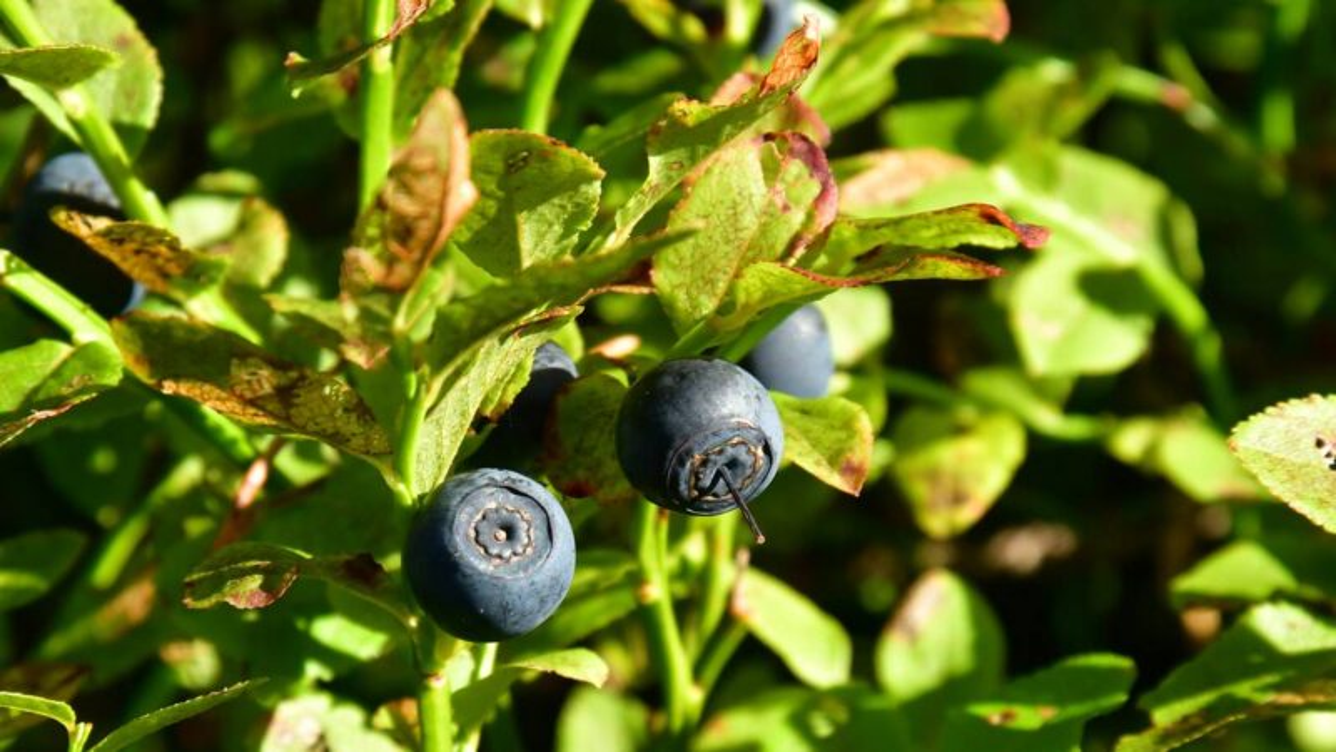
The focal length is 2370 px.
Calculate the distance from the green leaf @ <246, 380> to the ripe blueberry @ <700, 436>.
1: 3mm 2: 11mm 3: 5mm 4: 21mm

4

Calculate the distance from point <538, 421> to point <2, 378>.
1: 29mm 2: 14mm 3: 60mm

1

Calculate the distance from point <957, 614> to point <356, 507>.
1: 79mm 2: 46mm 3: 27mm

2

